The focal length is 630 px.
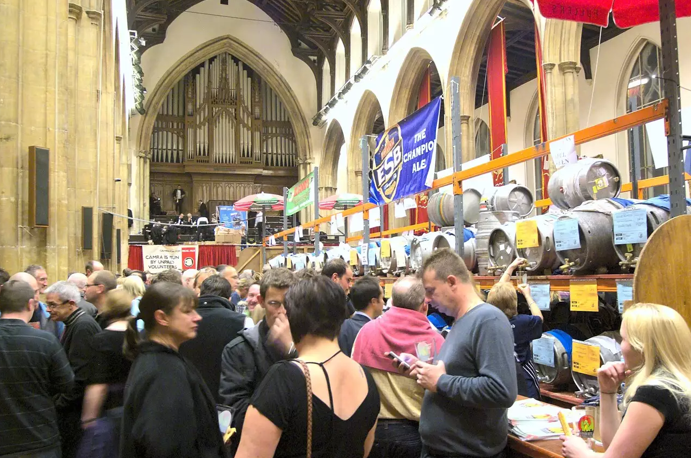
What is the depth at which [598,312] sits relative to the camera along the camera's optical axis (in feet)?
14.2

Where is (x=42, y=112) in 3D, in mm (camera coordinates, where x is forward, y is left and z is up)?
(6319, 2963, 1142)

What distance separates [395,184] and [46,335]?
3.72m

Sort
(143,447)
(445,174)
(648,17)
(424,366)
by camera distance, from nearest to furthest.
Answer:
(143,447)
(424,366)
(648,17)
(445,174)

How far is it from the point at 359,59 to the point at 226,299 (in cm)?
1877

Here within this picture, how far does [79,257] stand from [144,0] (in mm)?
14292

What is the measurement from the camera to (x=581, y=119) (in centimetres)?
1677

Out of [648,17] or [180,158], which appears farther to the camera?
[180,158]

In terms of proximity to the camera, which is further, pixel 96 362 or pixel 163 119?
pixel 163 119

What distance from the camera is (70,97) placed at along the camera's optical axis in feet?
27.4

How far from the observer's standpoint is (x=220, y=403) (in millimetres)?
2882

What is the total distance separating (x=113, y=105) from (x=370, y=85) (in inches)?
313

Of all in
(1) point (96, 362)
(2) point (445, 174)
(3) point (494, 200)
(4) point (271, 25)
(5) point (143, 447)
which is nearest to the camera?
(5) point (143, 447)

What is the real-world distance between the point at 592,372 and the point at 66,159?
633cm

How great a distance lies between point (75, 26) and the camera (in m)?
9.04

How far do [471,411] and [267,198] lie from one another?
1182 cm

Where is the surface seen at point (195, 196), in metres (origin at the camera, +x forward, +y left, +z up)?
(25.45, 5.97, 1.28)

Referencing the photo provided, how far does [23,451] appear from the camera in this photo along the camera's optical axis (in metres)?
2.84

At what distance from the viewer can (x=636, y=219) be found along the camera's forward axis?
3035mm

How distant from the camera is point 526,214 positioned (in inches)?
206

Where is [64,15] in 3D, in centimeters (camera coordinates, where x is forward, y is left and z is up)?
(707, 307, 234)

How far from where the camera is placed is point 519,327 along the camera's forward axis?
3422 mm
